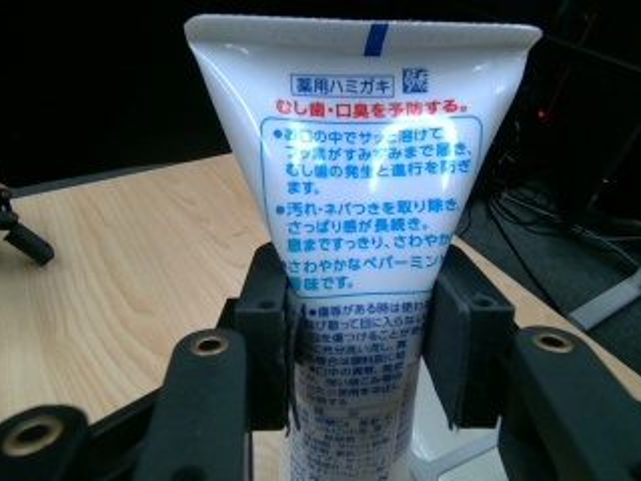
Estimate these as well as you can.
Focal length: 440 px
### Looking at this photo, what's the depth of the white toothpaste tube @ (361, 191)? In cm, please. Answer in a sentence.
Measured from the camera, the white toothpaste tube @ (361, 191) is 7.8 centimeters away.

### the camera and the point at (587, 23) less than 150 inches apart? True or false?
true

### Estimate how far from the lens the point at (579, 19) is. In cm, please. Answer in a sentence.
Looking through the camera, the point at (579, 19) is about 171.2 centimeters away.

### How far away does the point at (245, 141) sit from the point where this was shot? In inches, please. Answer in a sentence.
The estimated depth of the point at (245, 141) from the camera is 3.1 inches.

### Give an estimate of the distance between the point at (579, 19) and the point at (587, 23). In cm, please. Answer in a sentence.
The estimated distance from the point at (587, 23) to the point at (579, 19) is 4.7 centimeters.

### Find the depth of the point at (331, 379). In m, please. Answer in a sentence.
The point at (331, 379) sits 0.089 meters from the camera.

